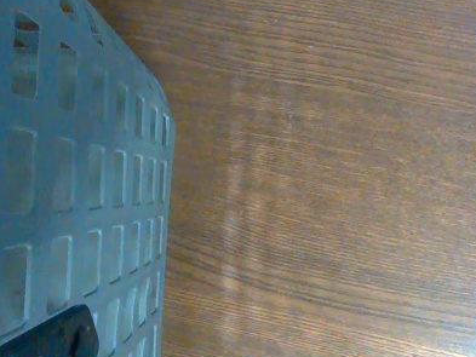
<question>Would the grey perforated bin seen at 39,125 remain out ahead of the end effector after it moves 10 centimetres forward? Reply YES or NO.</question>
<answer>NO.</answer>
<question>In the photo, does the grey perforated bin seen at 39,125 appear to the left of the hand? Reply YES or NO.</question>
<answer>YES.</answer>
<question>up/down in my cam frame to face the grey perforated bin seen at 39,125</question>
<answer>Up.</answer>
